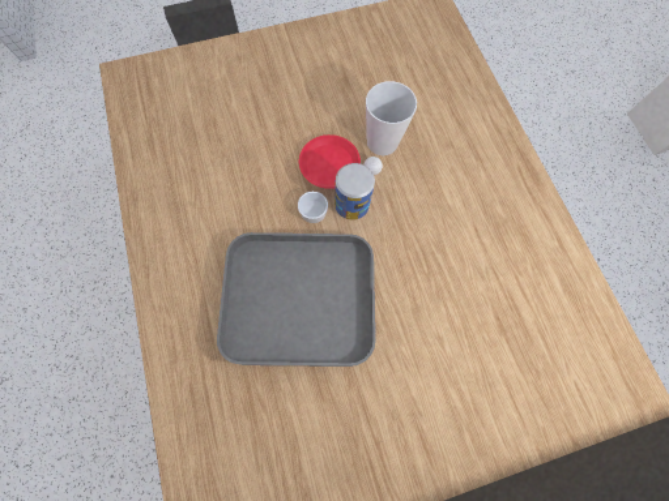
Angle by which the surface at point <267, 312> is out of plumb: 90°
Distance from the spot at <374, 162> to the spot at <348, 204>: 5.3 inches
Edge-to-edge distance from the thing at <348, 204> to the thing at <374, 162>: 1.5 inches
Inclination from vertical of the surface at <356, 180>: 90°
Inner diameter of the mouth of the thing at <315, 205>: 2.2 inches
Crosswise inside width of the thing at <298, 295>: 9.4 inches
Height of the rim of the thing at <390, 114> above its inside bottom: 5.1 inches
